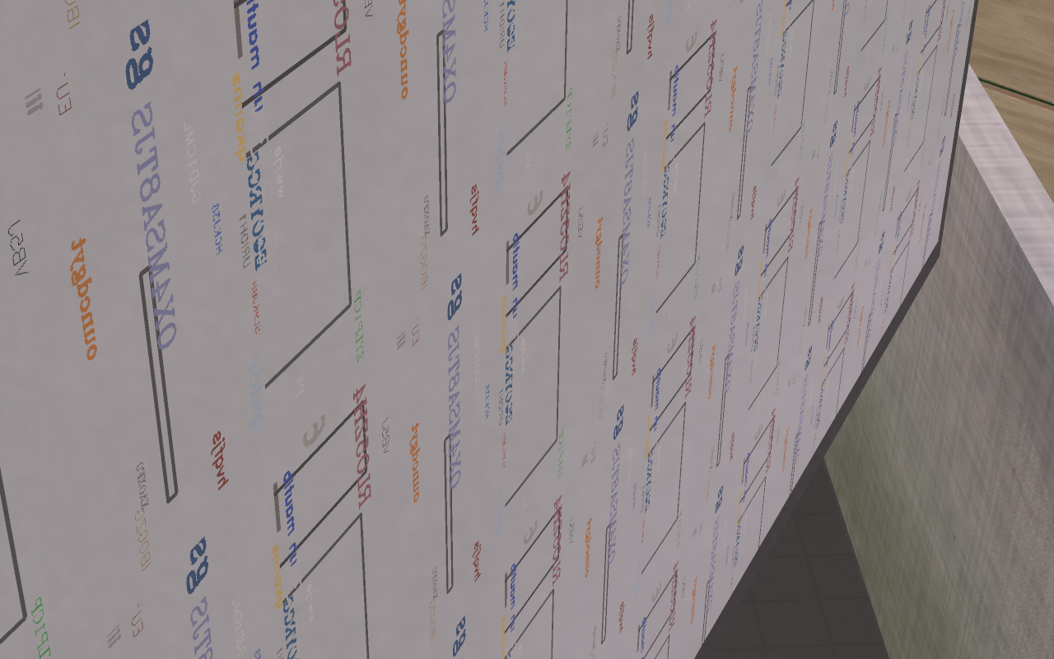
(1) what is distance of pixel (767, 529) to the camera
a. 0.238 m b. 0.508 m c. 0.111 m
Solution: b. 0.508 m
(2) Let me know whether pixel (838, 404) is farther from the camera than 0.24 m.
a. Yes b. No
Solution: a. Yes
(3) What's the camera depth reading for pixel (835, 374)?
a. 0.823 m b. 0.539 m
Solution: b. 0.539 m
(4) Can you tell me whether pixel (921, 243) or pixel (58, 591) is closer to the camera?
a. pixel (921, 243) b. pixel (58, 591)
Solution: b. pixel (58, 591)
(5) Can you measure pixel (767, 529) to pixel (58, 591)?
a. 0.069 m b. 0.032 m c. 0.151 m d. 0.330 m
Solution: d. 0.330 m
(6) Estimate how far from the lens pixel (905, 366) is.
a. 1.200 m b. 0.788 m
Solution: b. 0.788 m
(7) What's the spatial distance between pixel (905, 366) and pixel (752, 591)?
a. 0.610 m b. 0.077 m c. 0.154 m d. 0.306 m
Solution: c. 0.154 m
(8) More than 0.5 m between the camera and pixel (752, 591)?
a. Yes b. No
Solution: a. Yes
